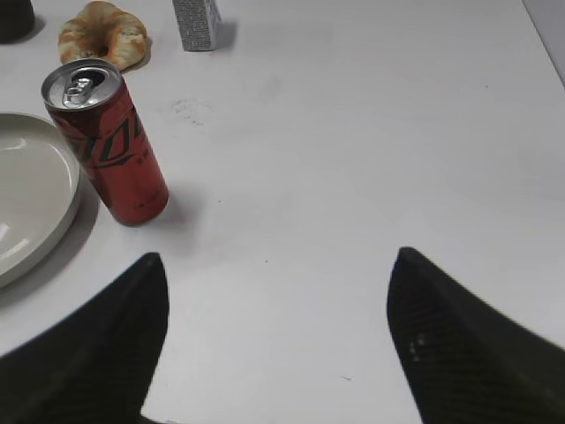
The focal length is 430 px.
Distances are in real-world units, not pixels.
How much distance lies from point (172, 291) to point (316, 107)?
25.3 centimetres

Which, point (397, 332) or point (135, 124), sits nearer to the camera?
point (397, 332)

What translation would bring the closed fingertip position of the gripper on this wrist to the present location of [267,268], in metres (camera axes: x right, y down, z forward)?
(-0.014, 0.037, 0.253)

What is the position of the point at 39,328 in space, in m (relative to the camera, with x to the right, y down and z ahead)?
(-0.197, 0.106, 0.350)

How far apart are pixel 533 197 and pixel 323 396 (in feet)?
0.871

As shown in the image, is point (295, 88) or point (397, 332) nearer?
point (397, 332)

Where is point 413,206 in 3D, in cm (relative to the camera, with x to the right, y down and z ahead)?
(12.1, 1.0, 40.6)

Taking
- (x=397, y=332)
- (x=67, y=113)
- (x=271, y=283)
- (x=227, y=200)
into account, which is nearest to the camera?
(x=397, y=332)

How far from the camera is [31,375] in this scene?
6.6 centimetres

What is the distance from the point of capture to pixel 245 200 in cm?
41.6

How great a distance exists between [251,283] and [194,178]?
0.129 meters

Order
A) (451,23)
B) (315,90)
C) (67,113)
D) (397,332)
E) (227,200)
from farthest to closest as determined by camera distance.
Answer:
(451,23), (315,90), (227,200), (67,113), (397,332)

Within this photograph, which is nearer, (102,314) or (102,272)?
(102,314)

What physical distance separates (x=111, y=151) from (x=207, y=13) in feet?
0.873

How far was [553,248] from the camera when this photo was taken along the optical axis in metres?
0.376

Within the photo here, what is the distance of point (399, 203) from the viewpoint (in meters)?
0.408

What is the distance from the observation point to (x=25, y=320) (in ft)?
1.163

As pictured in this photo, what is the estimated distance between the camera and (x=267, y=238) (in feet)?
1.283

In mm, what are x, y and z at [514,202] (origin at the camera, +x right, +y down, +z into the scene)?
(213, 6, 404)

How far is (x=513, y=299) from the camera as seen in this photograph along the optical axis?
0.351 m

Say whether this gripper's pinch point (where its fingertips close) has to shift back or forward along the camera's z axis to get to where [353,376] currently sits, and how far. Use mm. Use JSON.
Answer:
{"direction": "forward", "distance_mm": 200}

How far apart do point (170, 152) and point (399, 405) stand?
315 millimetres

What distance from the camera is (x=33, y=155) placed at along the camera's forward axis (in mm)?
440

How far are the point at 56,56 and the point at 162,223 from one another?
0.306m

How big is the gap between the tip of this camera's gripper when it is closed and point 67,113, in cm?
22.9

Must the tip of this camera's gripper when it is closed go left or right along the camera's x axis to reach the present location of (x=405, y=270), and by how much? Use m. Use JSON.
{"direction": "right", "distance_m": 0.031}

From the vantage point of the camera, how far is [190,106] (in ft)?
1.620
